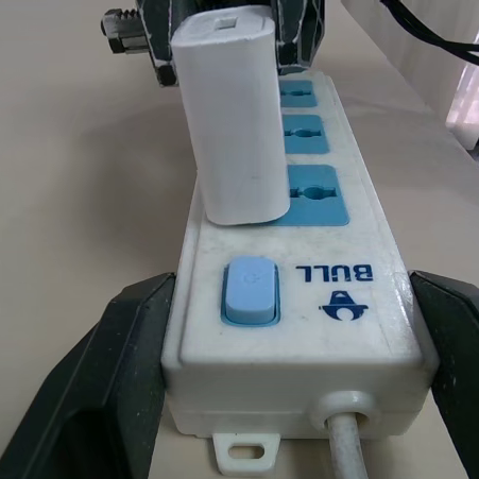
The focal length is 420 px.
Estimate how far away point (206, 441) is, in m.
0.10
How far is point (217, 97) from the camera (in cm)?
8.6
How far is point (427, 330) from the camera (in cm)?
8.7
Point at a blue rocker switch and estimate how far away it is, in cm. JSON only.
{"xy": [252, 281], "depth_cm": 9.2}
